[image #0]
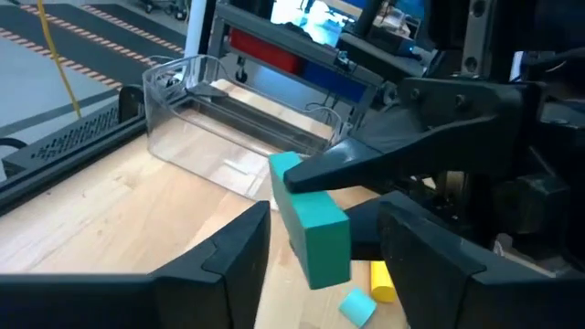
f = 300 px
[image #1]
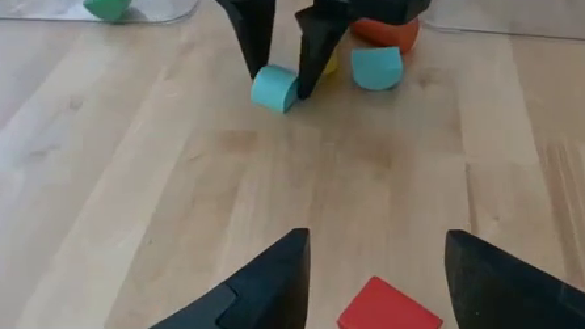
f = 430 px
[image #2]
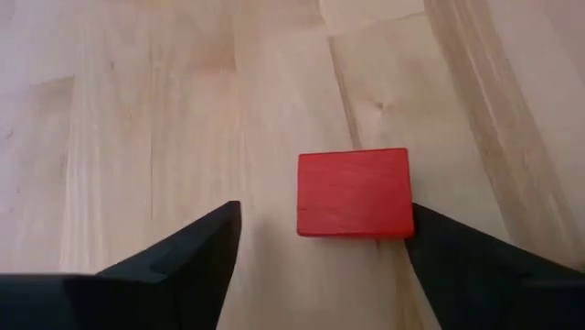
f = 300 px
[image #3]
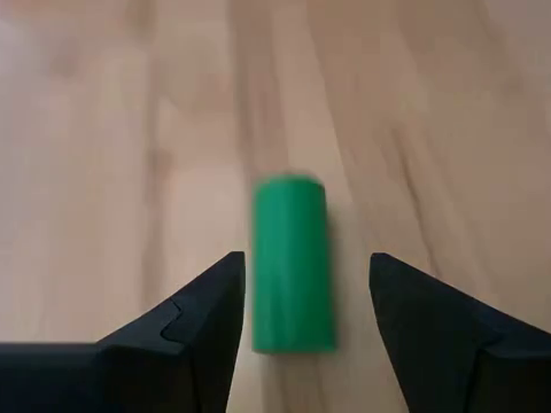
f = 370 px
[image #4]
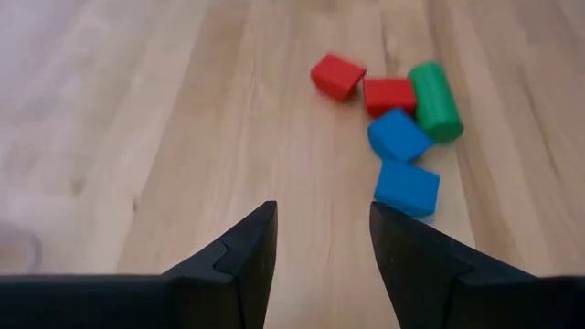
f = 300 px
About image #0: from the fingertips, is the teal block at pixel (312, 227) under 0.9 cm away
No.

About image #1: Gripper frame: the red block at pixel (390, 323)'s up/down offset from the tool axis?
In the eye-in-hand camera, the up/down gap between the gripper's aim and the red block at pixel (390, 323) is 6.8 cm down.

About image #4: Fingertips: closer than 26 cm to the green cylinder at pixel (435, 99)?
Yes.

